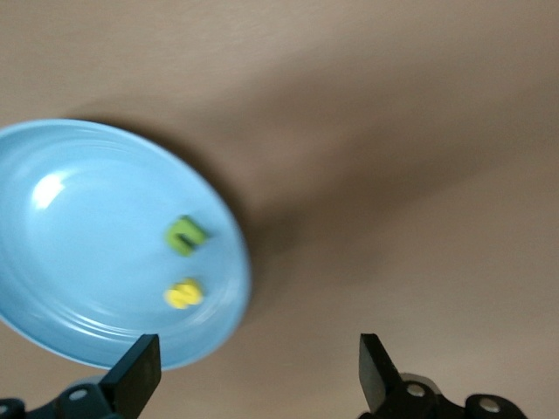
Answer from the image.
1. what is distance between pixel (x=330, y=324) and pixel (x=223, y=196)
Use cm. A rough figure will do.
approximately 14 centimeters
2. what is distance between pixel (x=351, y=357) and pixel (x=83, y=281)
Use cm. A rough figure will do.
approximately 23 centimeters
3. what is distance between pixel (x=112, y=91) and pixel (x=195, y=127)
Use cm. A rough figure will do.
approximately 5 centimeters
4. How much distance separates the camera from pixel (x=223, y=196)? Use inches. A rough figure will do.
approximately 9 inches
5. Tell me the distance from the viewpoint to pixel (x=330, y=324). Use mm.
approximately 274 millimeters
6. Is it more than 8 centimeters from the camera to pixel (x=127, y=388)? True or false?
true
